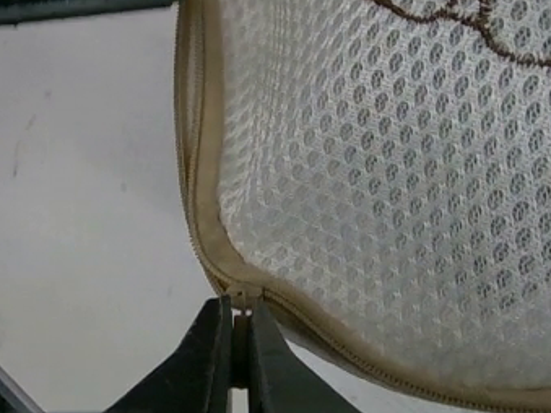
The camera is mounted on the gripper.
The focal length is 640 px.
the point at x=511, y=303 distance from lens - 13 cm
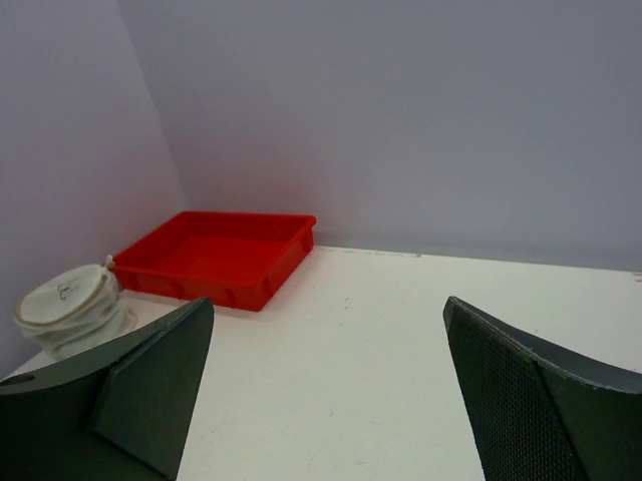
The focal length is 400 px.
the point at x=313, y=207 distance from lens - 98 cm
